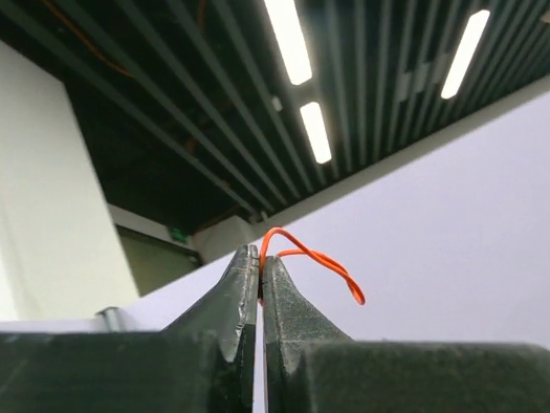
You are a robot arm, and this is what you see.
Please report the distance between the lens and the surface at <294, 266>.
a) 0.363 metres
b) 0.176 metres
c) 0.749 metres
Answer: c
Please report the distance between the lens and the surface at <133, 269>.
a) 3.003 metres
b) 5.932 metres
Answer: a
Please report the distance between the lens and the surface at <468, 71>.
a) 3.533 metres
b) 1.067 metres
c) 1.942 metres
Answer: a
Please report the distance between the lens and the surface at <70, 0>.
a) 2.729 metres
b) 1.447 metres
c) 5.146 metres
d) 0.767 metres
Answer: b
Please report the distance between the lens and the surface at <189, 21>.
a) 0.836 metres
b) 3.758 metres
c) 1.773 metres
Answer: c
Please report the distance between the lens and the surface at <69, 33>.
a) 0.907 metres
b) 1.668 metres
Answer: b
